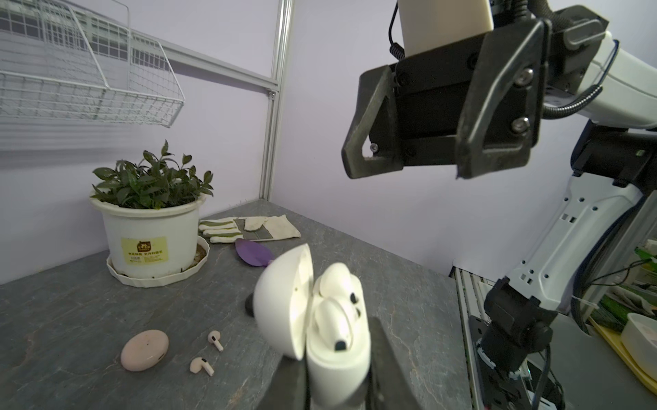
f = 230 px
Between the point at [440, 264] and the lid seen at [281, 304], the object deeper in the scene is the point at [440, 264].
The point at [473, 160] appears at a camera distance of 8.4 cm.
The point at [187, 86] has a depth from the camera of 56.1 cm.
